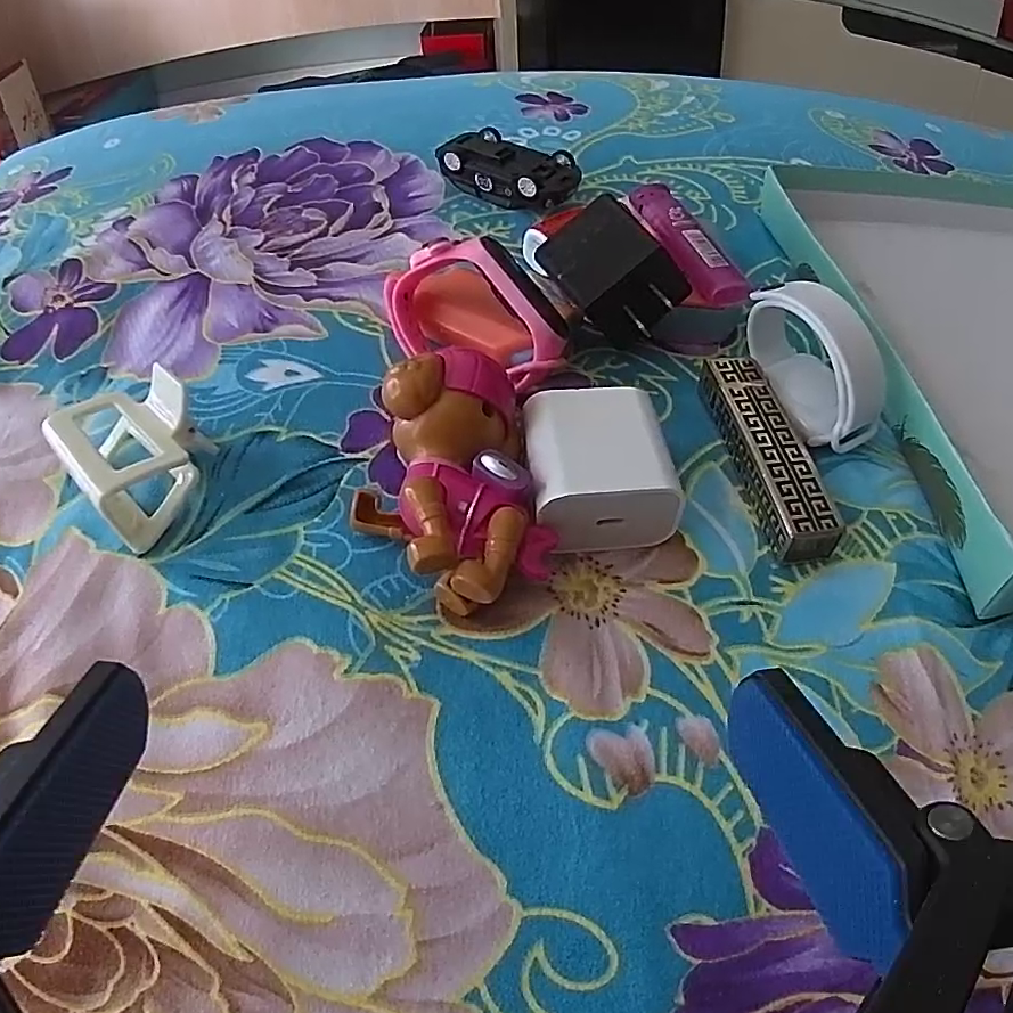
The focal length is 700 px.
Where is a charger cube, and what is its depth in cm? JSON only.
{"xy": [603, 471], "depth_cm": 18.7}
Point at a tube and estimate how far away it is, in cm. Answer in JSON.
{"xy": [689, 235], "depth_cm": 25.7}
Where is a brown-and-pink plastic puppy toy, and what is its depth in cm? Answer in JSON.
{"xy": [459, 476], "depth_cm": 19.1}
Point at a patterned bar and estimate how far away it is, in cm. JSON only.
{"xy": [769, 458], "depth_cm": 19.8}
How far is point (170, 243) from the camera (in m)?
0.335
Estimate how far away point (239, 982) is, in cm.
12.7
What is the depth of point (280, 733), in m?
0.169
